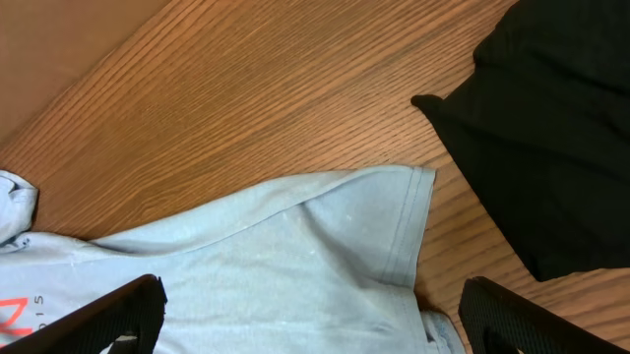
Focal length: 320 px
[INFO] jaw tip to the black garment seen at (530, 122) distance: 19.5 centimeters
